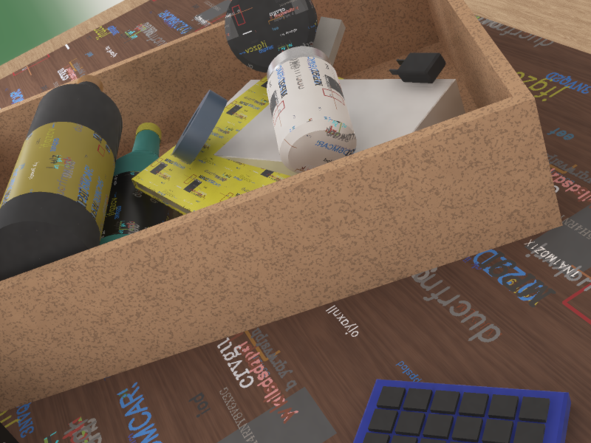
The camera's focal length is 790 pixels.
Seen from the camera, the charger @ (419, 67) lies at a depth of 71.0 cm.
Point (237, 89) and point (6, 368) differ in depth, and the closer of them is point (6, 368).
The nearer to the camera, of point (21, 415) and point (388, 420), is point (388, 420).
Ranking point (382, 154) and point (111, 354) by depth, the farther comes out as point (111, 354).
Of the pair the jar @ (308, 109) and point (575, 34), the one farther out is point (575, 34).
